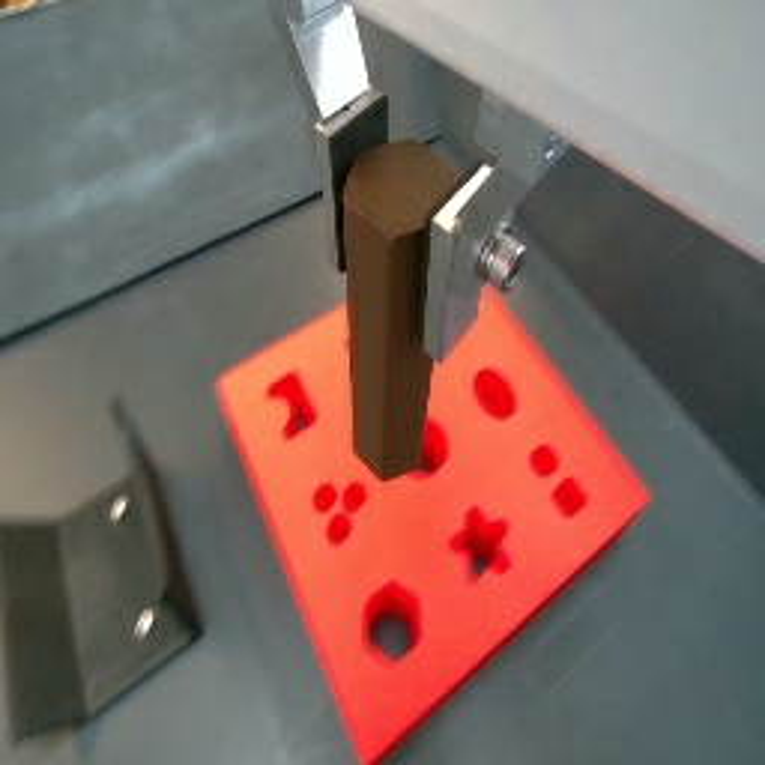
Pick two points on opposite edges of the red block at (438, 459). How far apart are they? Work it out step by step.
Physical size ≈ 23.0 cm
Endpoints: (288, 576), (553, 371)
Size in the image = √((553 − 288)² + (576 − 371)²) = 335 px
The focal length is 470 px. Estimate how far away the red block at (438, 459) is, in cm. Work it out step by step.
Depth = focal length × physical size ÷ size in the image = 470 × 23.0 ÷ 335 = 32.3 cm
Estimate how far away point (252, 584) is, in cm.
34.1
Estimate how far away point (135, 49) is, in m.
0.45
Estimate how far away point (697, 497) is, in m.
0.37
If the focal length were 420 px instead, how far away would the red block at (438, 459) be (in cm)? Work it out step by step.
Depth = focal length × physical size ÷ size in the image = 420 × 23.0 ÷ 335 = 28.8 cm
